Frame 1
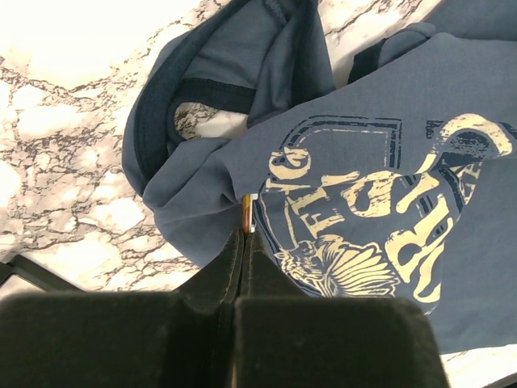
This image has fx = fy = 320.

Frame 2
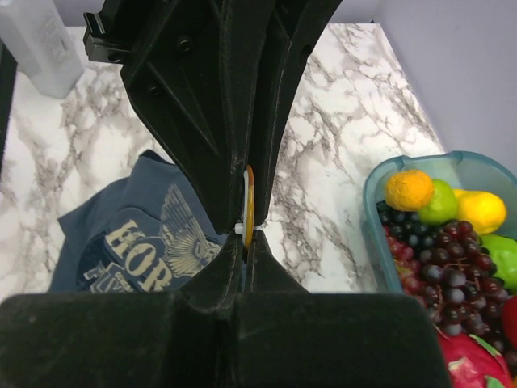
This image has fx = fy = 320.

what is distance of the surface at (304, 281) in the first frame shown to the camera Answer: 170 mm.
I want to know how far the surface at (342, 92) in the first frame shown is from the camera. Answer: 141 mm.
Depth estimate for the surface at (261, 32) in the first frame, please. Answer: 159 mm.
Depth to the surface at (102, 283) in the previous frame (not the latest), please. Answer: 225 mm.
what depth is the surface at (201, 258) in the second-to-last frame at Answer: 181 mm.
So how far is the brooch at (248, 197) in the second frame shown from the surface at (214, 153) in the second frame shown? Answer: 24 mm.
